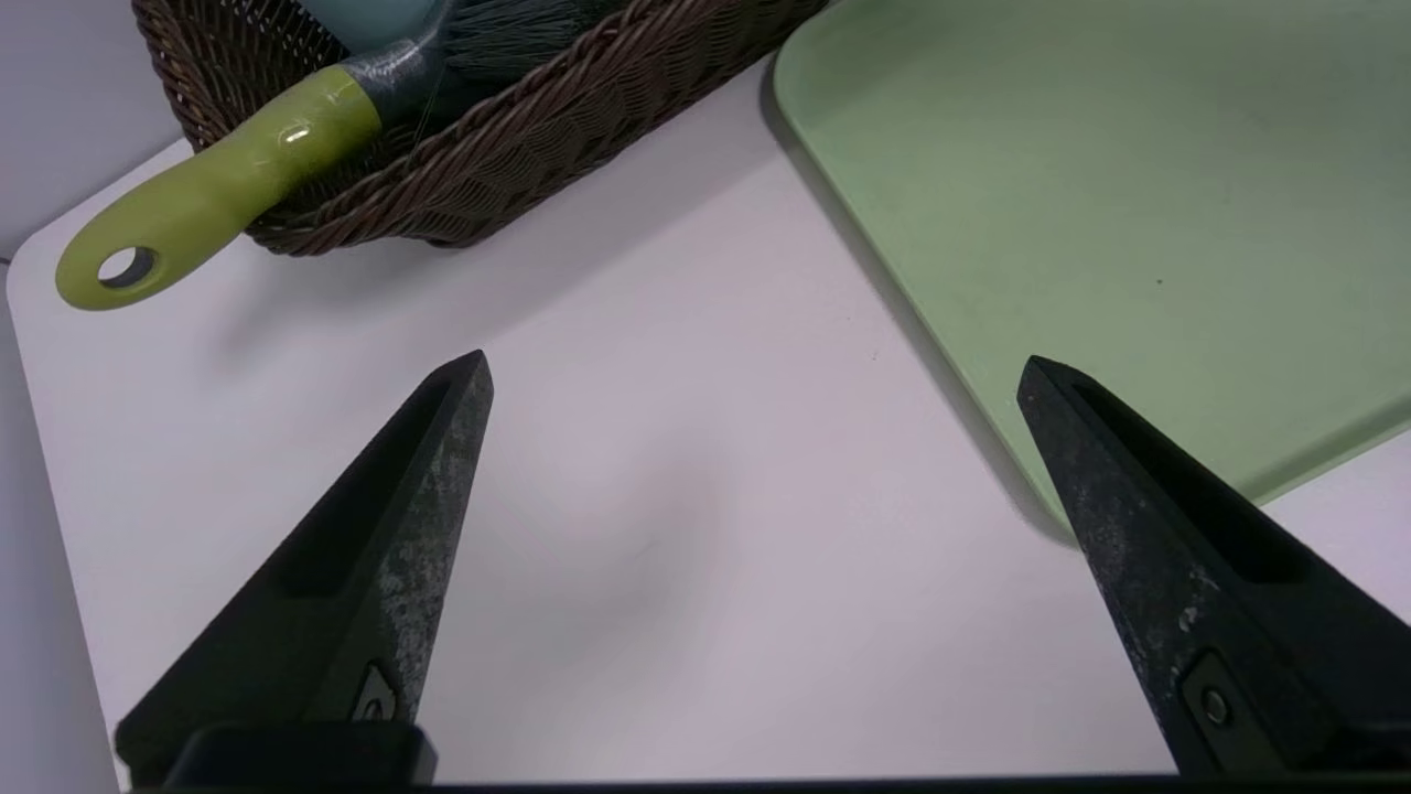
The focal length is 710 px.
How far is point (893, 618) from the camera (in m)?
0.277
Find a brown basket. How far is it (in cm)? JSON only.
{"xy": [438, 189], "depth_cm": 24.8}
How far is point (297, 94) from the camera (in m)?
0.251
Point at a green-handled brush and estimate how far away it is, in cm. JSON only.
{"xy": [487, 40], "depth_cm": 26.2}
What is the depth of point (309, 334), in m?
0.369
